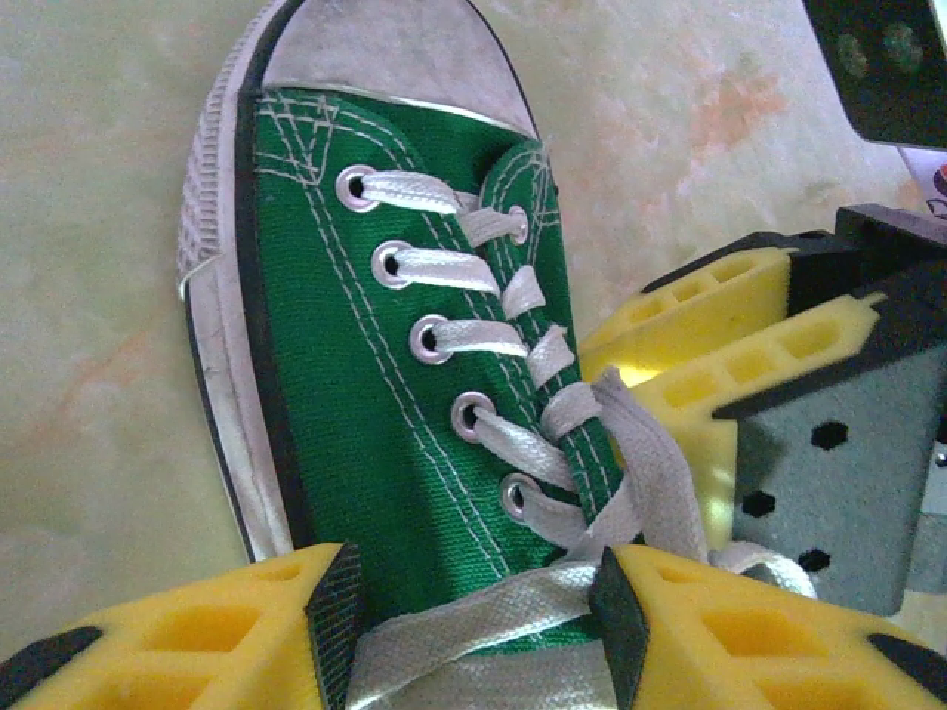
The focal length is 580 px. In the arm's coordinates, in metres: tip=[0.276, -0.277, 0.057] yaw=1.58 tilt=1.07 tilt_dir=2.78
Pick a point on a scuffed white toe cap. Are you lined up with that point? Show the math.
Scuffed white toe cap: at (400, 51)
Where the gripper would land if lowered vertically: (463, 539)
Gap right in the image ≈ -0.024 m
Gap up in the image ≈ 0.098 m
Image right, in the arm's axes = (cos(yaw), sin(yaw)) = (cos(1.58), sin(1.58)) = (-0.009, 1.000)
Image up, in the arm's axes = (-sin(yaw), cos(yaw)) = (-1.000, -0.009)
Move = gap right × image right + gap up × image up = -0.024 × (-0.009, 1.000) + 0.098 × (-1.000, -0.009) = (-0.098, -0.025) m
Goal = tip + move = (0.276, -0.277) + (-0.098, -0.025) = (0.178, -0.302) m
Distance to move = √((-0.098)² + (-0.025)²) = 0.101 m
Lined up (within 0.02 m)? 0.101 ≥ 0.02, so no
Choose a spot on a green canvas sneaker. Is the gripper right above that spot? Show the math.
Green canvas sneaker: at (403, 410)
Where the gripper would land if lowered vertically: (463, 539)
Gap right in the image ≈ -0.012 m
Gap up in the image ≈ 0.022 m
Image right, in the arm's axes = (cos(yaw), sin(yaw)) = (cos(1.58), sin(1.58)) = (-0.009, 1.000)
Image up, in the arm's axes = (-sin(yaw), cos(yaw)) = (-1.000, -0.009)
Move = gap right × image right + gap up × image up = -0.012 × (-0.009, 1.000) + 0.022 × (-1.000, -0.009) = (-0.022, -0.012) m
Goal = tip + move = (0.276, -0.277) + (-0.022, -0.012) = (0.254, -0.289) m
Distance to move = √((-0.022)² + (-0.012)²) = 0.025 m
Lined up (within 0.02 m)? 0.025 ≥ 0.02, so no
